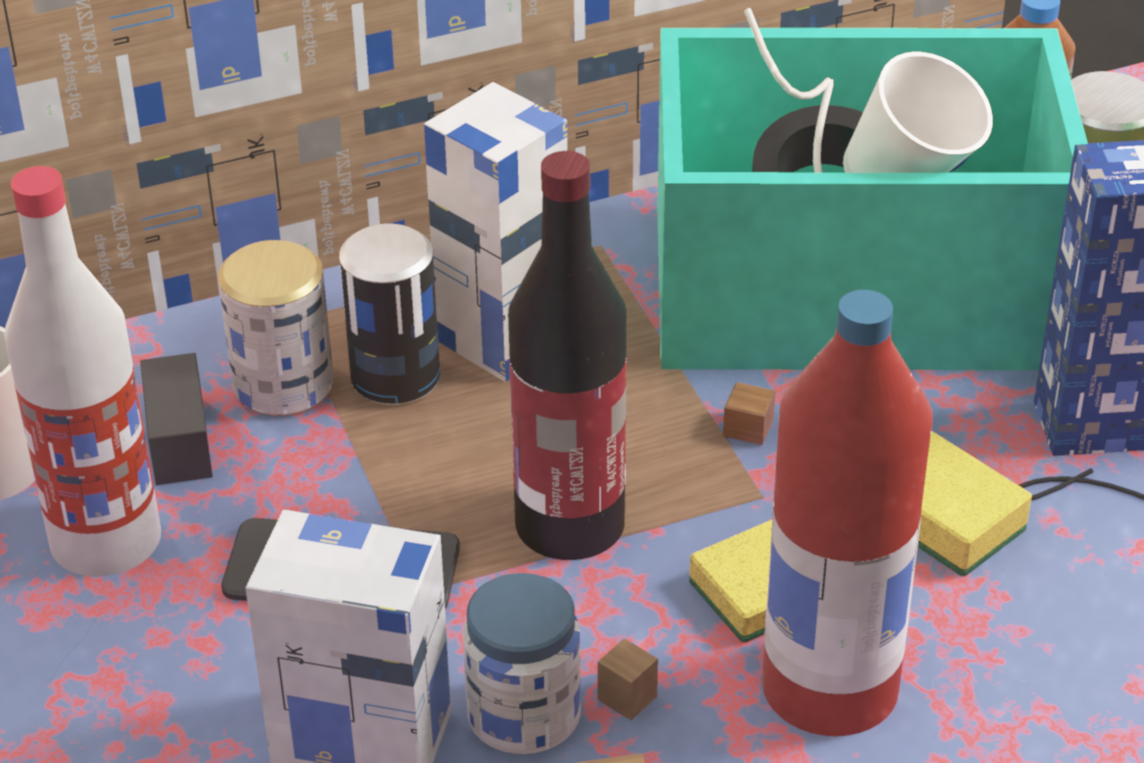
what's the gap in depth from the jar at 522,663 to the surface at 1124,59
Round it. Around 1.9 m
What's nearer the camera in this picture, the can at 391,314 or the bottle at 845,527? The bottle
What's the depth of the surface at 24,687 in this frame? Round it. Around 1.5 m
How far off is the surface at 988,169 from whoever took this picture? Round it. Around 1.8 m
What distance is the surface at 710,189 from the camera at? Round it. Around 1.6 m
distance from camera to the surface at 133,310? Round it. Around 2.2 m
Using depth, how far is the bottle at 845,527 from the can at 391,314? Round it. Around 0.4 m
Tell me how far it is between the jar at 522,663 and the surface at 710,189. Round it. Around 0.4 m
